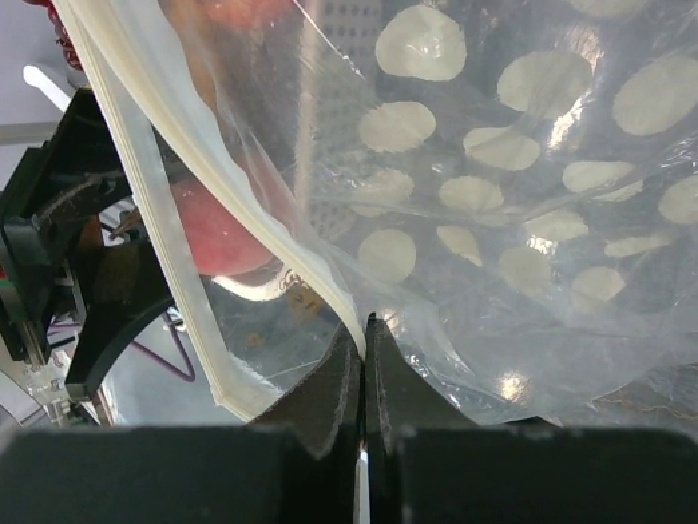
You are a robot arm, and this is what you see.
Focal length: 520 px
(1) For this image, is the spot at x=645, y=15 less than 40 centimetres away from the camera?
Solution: Yep
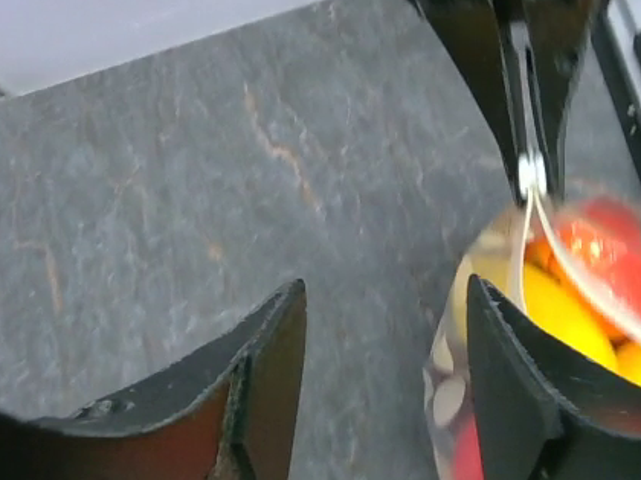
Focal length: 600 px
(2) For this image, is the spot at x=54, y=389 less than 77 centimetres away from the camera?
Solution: Yep
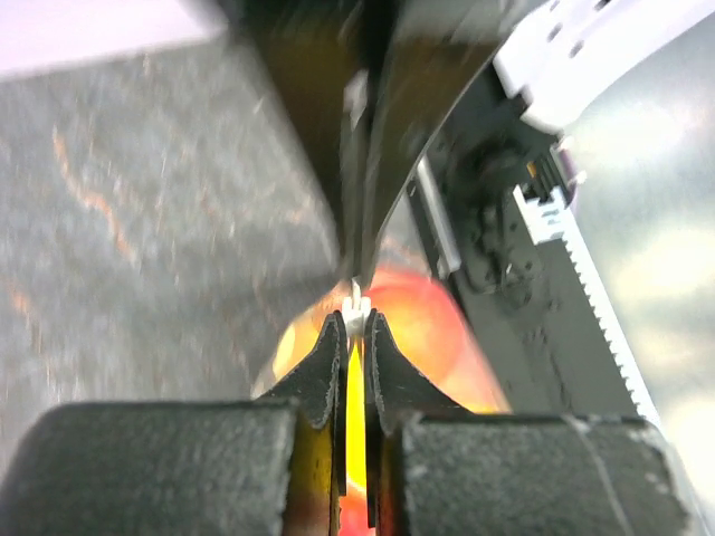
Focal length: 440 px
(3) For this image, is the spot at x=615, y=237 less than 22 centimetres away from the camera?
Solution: Nope
